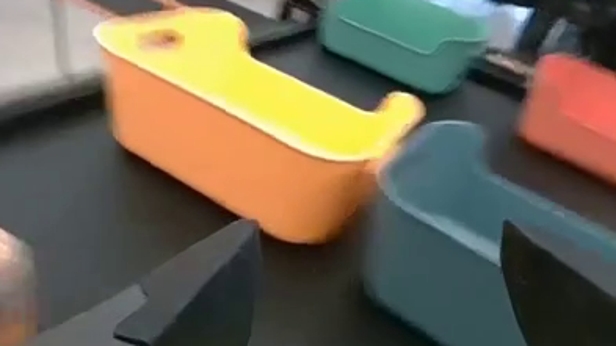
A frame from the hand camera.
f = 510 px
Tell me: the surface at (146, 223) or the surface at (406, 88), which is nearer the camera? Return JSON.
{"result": "surface at (146, 223)"}
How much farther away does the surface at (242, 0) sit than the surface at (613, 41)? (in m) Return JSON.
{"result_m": 3.001}
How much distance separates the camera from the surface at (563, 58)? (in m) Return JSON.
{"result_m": 0.616}
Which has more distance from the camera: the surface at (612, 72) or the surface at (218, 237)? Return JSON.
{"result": "surface at (612, 72)"}
